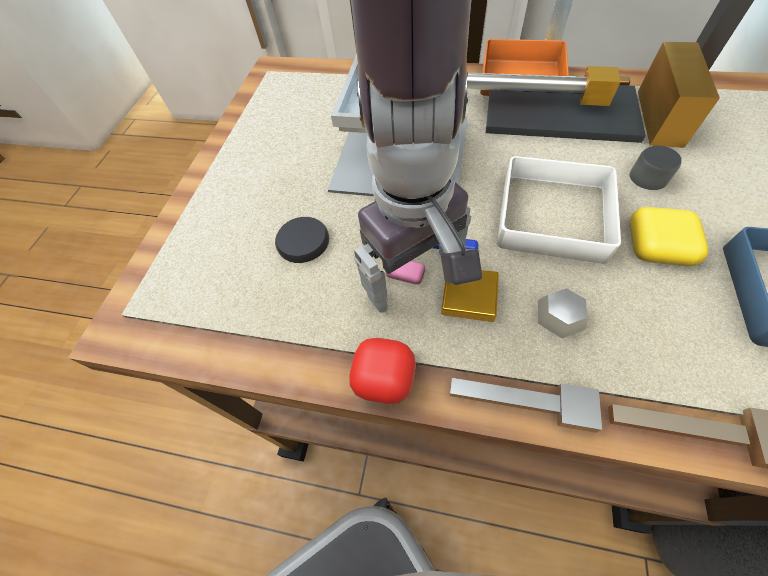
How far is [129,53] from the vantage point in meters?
2.150

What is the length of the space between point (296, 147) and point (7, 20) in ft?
6.263

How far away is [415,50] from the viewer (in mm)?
205

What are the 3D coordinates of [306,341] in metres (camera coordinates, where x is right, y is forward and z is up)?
(-0.087, 0.435, -0.060)

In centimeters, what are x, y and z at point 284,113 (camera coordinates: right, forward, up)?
(-16.9, 65.7, 29.6)

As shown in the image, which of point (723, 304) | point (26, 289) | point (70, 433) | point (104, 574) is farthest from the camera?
point (26, 289)

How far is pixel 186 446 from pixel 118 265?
2.840ft

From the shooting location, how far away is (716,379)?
38.1 cm

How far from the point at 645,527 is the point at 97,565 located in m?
1.466

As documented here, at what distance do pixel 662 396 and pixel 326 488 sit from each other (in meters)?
0.993

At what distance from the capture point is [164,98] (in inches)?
79.85

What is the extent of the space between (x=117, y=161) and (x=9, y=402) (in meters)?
1.219

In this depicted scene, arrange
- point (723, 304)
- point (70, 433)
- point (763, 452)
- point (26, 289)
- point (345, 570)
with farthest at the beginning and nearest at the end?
point (26, 289), point (70, 433), point (345, 570), point (723, 304), point (763, 452)

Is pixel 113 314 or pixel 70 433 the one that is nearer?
pixel 113 314

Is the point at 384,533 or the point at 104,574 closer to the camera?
the point at 384,533

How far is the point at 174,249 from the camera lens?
519 mm

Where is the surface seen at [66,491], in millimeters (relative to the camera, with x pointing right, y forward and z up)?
(-963, 1176, -617)

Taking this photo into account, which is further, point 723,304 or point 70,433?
point 70,433

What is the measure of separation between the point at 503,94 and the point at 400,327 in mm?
435

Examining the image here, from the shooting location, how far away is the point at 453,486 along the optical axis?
110.7 centimetres

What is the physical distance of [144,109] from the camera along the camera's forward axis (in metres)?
2.195

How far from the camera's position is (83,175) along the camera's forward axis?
193.6cm

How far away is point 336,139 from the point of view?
2.006ft
